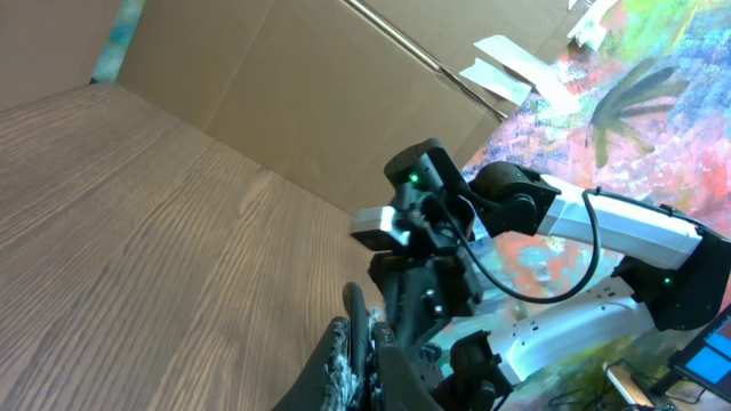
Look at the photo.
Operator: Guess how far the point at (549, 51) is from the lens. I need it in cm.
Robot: Relative to the camera, the point at (549, 51) sits at a depth of 86.5cm.
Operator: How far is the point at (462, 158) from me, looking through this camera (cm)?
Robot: The camera sees the point at (462, 158) at a depth of 97.1cm.
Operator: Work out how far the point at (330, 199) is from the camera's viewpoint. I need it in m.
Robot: Looking through the camera, the point at (330, 199) is about 0.999m away.
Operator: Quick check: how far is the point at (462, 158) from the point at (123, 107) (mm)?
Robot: As the crow flies, the point at (462, 158) to the point at (123, 107) is 784mm.
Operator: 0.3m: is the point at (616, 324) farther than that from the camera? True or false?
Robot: True
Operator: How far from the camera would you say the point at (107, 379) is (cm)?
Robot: The point at (107, 379) is at a depth of 36.6cm.
